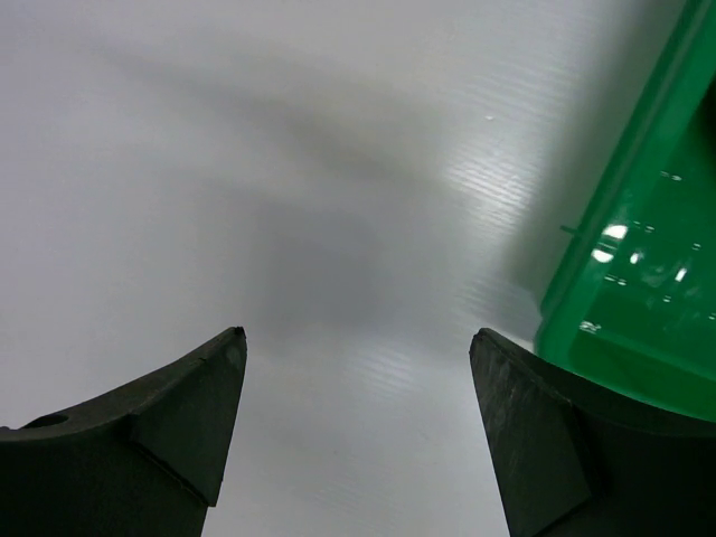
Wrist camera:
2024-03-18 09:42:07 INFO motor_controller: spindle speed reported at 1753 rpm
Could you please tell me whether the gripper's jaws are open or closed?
The gripper's jaws are open, with a wide gap between them.
What's the distance from my viewpoint to the bin near (638, 302)? Report lengths in inches. A rough figure will do.
9 inches.
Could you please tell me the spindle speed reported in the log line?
1753 rpm
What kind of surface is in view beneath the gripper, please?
A smooth, slightly shiny, pale grey surface
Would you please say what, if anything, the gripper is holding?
The gripper isn't holding anything.
